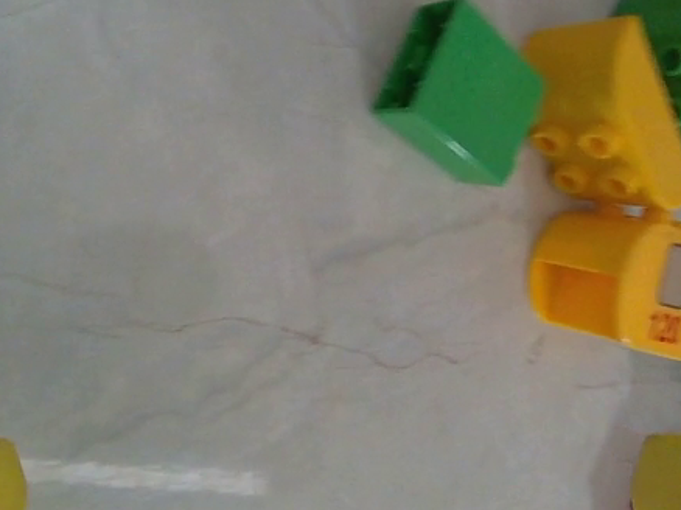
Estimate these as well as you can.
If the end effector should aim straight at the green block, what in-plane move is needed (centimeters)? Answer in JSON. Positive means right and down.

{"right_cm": 3.2, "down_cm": -4.0}

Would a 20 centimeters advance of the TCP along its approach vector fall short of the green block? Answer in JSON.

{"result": false}

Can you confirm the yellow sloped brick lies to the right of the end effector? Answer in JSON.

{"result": true}

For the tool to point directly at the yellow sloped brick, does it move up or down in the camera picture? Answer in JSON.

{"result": "up"}

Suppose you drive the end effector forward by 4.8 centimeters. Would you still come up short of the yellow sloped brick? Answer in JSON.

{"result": true}

